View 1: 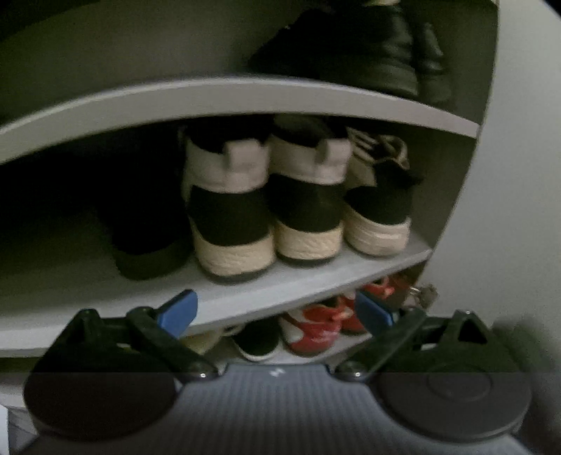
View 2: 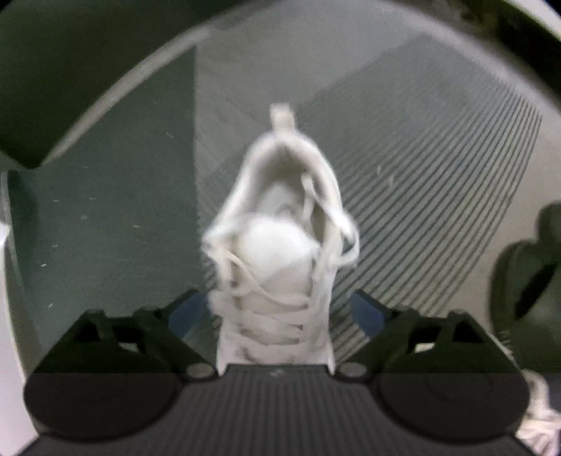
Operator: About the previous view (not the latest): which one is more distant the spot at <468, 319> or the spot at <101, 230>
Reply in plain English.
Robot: Of the spot at <468, 319> and the spot at <101, 230>, the more remote from the camera is the spot at <101, 230>.
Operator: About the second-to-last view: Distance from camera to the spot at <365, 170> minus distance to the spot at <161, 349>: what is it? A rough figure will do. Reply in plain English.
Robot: Measured from the camera, the spot at <365, 170> sits behind the spot at <161, 349> by 20 cm.
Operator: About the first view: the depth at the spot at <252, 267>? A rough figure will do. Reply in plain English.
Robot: The z-distance from the camera to the spot at <252, 267> is 24 cm.
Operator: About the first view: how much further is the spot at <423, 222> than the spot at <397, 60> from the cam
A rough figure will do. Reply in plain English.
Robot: Measured from the camera, the spot at <423, 222> sits behind the spot at <397, 60> by 15 cm.
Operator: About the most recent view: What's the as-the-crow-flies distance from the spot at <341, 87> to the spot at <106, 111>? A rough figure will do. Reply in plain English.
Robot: The real-world distance between the spot at <341, 87> and the spot at <106, 111> is approximately 47 cm.
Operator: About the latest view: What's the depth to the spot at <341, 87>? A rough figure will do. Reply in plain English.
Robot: The spot at <341, 87> lies at roughly 32 cm from the camera.
